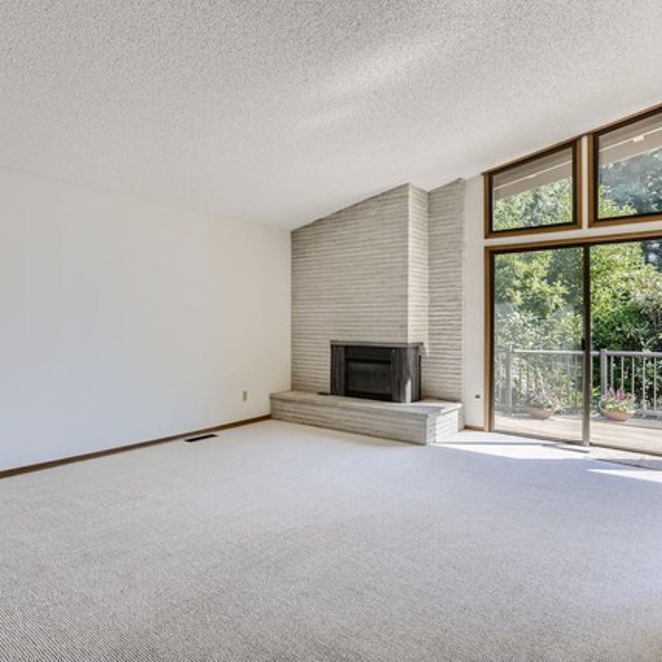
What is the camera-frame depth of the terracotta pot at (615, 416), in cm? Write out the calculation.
Opposite edges: (601, 412), (632, 415)
True size across the view ~ 30.3 cm
Apparent size = sqrt((632 - 601)**2 + (415 - 412)**2) = 31 px
Focal length ~ 500 px
Distance from the camera = focal length * true size / apparent size = 500 * 30.3 / 31 = 488.7 cm
